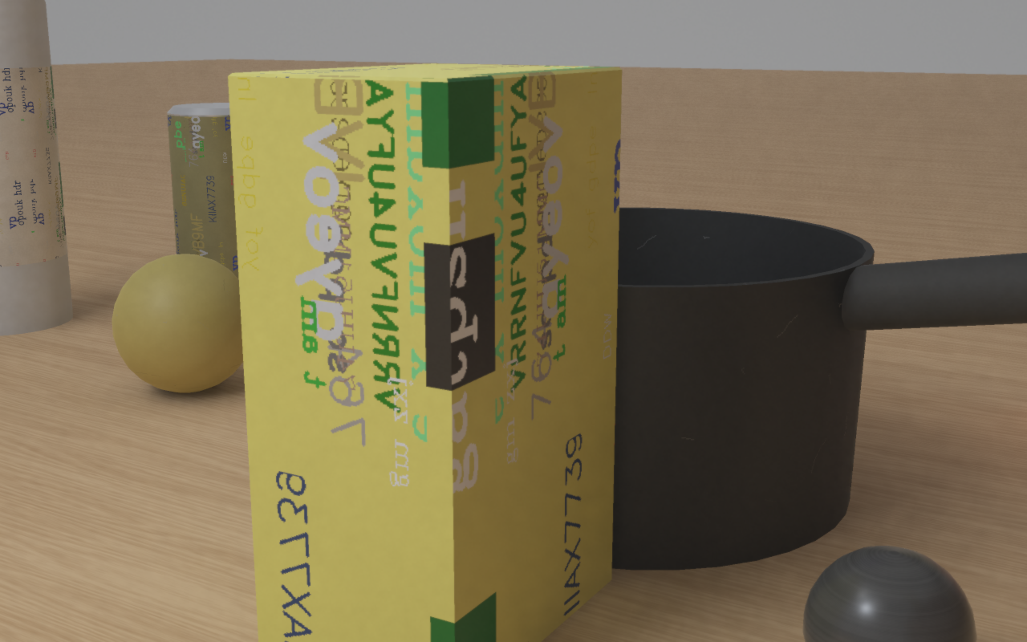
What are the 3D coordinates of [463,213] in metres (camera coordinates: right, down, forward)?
(-0.012, -0.025, 0.287)

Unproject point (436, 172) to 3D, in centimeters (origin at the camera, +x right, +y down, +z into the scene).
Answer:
(-1.8, -3.4, 28.1)

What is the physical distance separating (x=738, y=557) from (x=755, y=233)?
16.4cm

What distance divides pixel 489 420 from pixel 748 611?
0.12 metres

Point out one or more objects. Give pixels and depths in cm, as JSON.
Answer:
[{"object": "box", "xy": [428, 346], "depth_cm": 29.3}]

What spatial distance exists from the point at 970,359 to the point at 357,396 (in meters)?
0.44

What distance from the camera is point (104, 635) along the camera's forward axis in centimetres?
35.6

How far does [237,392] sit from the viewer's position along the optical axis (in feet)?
1.94

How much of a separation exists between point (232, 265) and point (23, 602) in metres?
0.43

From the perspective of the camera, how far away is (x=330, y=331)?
0.31 meters

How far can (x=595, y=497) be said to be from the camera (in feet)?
1.22

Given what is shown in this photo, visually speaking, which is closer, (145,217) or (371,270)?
(371,270)

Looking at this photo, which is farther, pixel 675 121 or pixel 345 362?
pixel 675 121

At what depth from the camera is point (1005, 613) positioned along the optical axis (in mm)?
369

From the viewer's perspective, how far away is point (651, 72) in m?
4.60

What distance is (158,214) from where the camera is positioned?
1.15 m

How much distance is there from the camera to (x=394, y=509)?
309mm

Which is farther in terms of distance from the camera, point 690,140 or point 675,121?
point 675,121
